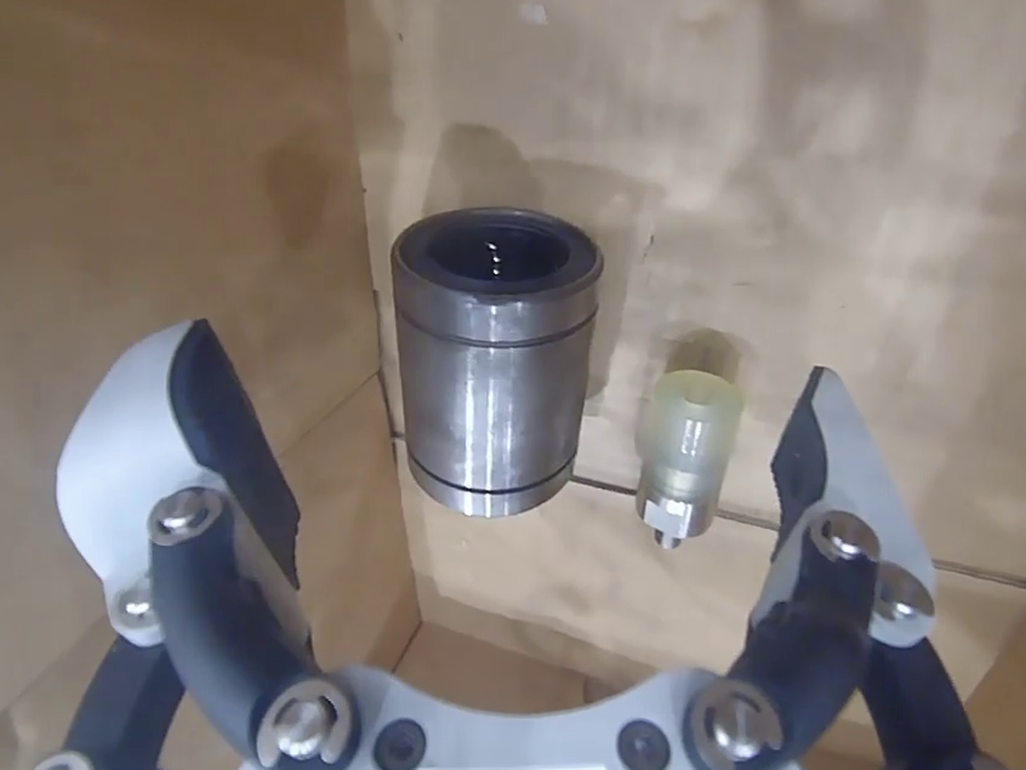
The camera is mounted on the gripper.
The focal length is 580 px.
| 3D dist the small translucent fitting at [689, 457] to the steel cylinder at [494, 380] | 0.069 m |
